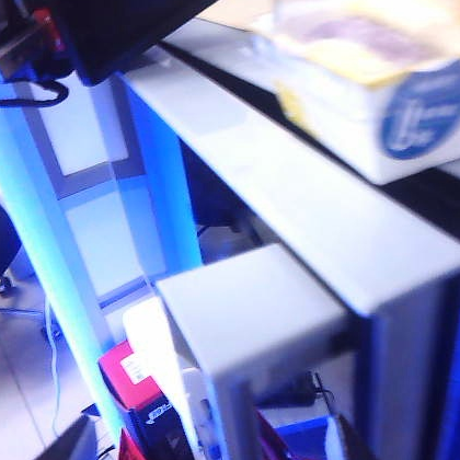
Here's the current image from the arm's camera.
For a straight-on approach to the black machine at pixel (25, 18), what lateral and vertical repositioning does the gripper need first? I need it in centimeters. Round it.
Lining up the fingers on the black machine at pixel (25, 18) means moving them 10 centimeters to the left and 4 centimeters up.
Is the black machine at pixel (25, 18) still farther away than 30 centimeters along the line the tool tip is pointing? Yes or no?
no
